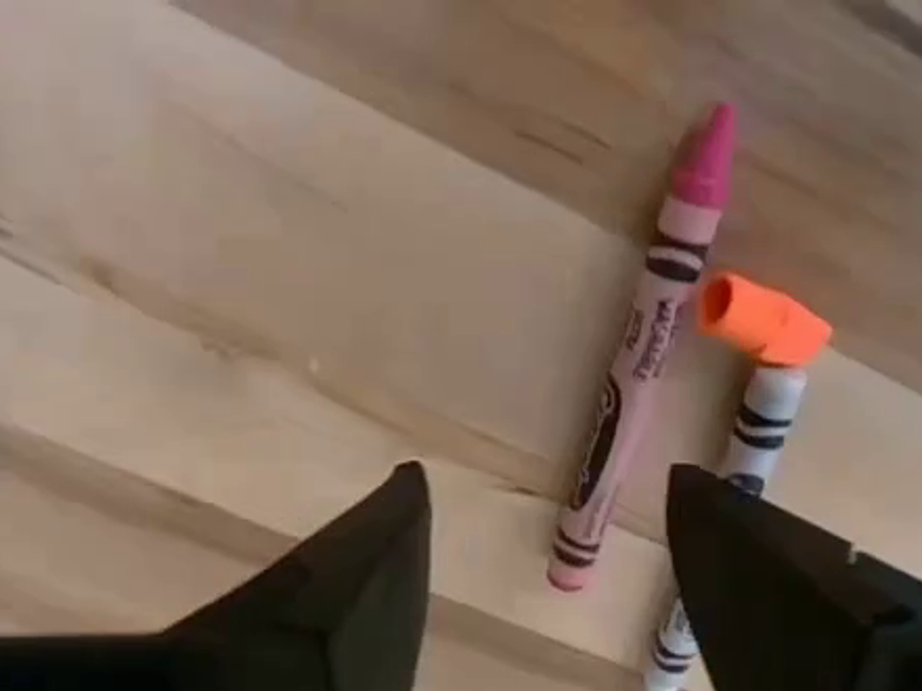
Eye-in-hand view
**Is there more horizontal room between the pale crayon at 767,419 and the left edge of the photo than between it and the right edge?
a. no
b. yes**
b

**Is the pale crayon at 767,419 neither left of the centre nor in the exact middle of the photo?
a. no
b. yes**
b

